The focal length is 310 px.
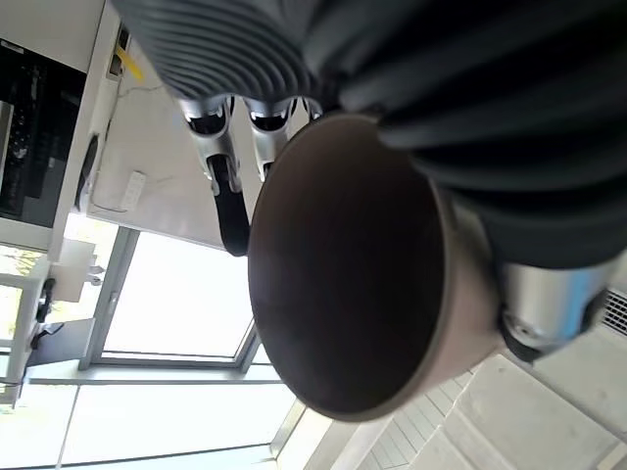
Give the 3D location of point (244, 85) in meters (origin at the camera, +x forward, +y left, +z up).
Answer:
(0.098, 0.024, 0.054)

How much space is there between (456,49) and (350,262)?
9.6 centimetres

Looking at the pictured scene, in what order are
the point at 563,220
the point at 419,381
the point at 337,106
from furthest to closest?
1. the point at 337,106
2. the point at 419,381
3. the point at 563,220

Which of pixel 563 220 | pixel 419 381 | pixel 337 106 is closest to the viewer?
pixel 563 220

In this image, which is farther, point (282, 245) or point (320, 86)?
point (282, 245)

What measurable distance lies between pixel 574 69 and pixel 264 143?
116 mm

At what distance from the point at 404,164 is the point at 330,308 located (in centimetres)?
6.5

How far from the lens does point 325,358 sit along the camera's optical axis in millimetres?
115

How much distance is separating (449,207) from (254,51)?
0.063 m

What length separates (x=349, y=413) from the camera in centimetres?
9.0

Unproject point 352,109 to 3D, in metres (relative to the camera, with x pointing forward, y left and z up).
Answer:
(0.072, -0.008, 0.034)

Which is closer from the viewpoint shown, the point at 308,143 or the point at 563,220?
the point at 563,220

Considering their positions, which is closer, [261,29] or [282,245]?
[261,29]

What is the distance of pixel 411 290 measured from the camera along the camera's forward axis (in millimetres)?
142

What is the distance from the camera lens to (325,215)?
126mm

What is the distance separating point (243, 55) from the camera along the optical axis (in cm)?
8.1

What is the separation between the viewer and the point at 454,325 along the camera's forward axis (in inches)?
2.67

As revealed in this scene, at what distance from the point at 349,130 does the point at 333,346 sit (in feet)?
0.259

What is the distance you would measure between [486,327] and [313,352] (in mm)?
62

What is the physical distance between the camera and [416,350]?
0.406ft

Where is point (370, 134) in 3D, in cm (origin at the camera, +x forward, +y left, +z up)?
(9.3, -1.6, 3.6)

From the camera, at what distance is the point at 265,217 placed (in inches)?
4.77

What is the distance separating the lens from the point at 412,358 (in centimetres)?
11.9
